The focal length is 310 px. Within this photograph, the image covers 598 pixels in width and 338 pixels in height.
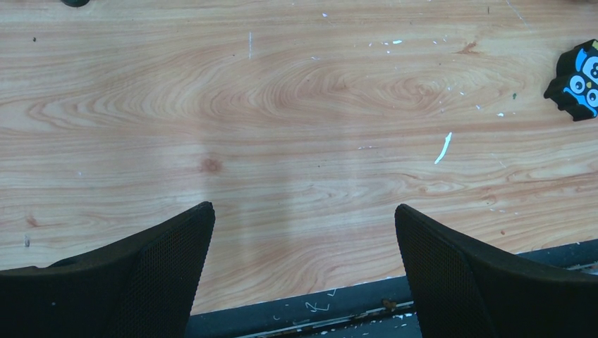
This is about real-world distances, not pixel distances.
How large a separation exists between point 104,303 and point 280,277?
0.191m

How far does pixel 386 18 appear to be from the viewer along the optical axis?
273mm

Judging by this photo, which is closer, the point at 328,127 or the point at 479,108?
the point at 328,127

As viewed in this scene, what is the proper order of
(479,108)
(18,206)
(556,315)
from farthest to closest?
(479,108)
(18,206)
(556,315)

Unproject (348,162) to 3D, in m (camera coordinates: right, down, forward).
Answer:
(0.038, -0.008, 0.263)

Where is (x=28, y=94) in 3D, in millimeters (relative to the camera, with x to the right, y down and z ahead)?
(-200, -57, 219)

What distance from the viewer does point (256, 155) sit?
0.249 m

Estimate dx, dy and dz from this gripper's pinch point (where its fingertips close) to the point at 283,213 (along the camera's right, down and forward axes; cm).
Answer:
(-1.6, 1.6, 10.3)

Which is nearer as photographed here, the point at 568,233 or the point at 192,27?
the point at 192,27

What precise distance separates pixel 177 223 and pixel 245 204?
13.5 centimetres

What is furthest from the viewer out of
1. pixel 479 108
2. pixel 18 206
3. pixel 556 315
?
pixel 479 108

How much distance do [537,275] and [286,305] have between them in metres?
0.234

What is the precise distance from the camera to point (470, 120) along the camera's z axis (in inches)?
11.31

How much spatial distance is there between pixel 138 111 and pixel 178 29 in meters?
0.072

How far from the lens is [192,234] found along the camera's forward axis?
12.2cm

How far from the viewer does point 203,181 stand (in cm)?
24.1

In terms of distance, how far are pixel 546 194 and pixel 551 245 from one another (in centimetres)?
5.1

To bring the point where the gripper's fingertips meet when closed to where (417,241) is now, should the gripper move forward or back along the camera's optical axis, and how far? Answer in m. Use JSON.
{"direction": "back", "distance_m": 0.028}

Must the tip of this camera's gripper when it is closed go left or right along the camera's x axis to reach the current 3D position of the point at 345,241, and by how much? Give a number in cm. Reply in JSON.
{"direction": "right", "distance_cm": 3.6}

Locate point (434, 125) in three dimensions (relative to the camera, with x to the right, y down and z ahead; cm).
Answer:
(12.0, -4.3, 28.0)

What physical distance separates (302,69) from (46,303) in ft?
0.774

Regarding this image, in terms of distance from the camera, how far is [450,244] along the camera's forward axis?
9.4 cm

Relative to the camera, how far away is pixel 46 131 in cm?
22.0

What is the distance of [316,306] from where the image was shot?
273 millimetres

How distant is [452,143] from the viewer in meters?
0.283

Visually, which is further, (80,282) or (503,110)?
(503,110)

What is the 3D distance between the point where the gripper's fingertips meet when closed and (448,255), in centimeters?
7.2
